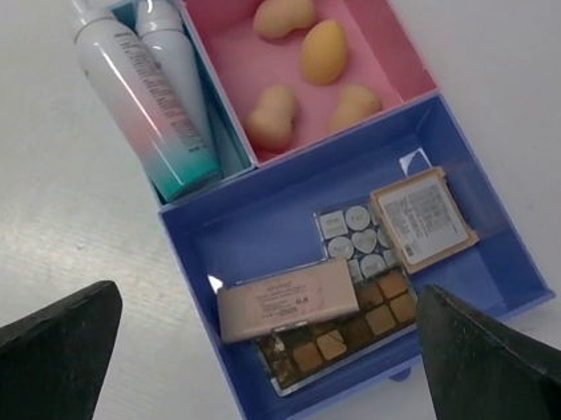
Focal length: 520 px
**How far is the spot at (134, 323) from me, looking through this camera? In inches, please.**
16.3 inches

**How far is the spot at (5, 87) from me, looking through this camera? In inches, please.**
18.5 inches

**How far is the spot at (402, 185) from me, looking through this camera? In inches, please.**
16.4 inches

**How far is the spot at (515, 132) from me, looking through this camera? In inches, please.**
17.9 inches

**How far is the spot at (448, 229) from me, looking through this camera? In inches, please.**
16.2 inches

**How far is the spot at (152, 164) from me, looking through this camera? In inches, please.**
13.8 inches

